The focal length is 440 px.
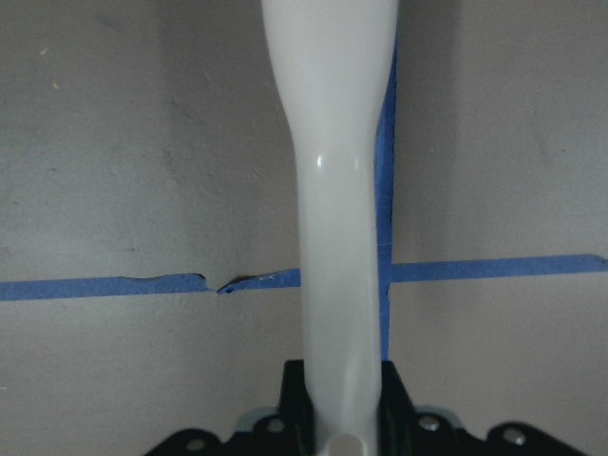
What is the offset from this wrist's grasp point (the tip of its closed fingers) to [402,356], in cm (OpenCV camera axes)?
(3.9, 0.9, 7.0)

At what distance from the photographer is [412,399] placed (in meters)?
0.24

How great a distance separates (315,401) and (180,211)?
0.10 meters

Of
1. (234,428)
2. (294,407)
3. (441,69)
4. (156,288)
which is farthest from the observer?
(234,428)

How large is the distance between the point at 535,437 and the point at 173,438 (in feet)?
0.28

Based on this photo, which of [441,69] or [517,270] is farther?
[517,270]

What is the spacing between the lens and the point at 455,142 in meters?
0.19

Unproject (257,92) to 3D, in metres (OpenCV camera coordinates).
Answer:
(-0.019, -0.056, 0.181)

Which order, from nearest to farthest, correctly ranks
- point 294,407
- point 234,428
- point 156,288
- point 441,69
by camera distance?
point 294,407 < point 441,69 < point 156,288 < point 234,428

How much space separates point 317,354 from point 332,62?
8.9 cm

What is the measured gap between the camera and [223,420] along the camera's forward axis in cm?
24.2

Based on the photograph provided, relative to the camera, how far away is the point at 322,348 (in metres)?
0.14

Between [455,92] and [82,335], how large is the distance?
209 mm

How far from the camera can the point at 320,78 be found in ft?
0.43

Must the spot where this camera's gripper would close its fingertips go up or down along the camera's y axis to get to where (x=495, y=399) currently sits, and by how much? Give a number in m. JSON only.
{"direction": "down", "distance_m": 0.036}

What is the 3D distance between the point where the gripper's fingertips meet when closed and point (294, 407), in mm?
39

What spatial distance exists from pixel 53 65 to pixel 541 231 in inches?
8.84

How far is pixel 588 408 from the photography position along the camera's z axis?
0.814 feet

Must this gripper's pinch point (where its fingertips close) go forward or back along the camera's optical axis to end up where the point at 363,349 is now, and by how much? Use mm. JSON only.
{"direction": "back", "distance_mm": 23}

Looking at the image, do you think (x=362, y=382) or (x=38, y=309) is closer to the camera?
(x=362, y=382)

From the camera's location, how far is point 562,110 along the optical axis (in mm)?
188

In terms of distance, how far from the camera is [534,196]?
0.20 m

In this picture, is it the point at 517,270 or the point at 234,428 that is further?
the point at 234,428

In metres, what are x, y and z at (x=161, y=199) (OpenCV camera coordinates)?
(-0.064, -0.013, 0.196)

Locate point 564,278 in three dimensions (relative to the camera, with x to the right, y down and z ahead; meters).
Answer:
(0.128, 0.024, 0.218)

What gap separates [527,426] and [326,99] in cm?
10.2

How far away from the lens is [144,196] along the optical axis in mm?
196
